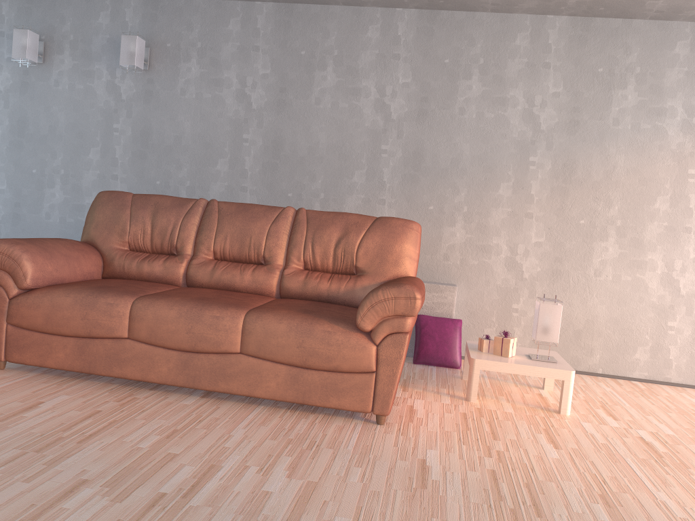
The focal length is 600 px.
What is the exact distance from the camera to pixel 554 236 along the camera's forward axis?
4.24 metres

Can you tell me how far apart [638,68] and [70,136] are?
4226 millimetres

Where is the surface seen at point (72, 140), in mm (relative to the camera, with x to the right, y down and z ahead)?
(-2163, -949, 4741)

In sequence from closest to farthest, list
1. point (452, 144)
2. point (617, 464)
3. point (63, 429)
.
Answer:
point (63, 429)
point (617, 464)
point (452, 144)

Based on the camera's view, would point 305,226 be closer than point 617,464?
No

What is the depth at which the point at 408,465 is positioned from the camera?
231 centimetres

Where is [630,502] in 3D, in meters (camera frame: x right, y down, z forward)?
(1.02, 0.87, 2.17)

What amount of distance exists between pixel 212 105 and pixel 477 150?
201 centimetres

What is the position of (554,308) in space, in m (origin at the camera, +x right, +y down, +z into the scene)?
(1.15, 0.27, 3.34)

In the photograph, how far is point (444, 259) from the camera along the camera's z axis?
436cm

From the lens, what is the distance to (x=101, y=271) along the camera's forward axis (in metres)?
3.55

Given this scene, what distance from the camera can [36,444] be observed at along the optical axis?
2161 millimetres

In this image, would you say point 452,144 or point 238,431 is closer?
point 238,431

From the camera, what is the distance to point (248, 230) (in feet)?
11.5

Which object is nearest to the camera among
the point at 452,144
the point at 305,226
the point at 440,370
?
the point at 305,226

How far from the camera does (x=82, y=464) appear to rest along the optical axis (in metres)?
2.04

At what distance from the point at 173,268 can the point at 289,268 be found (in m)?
0.67

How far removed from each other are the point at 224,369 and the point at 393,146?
2.25 m

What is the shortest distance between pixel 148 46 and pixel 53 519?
3.84m

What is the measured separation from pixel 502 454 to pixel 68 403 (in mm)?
1876

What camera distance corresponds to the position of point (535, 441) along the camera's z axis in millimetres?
2726

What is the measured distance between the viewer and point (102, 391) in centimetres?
283

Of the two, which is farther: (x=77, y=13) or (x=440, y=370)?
(x=77, y=13)
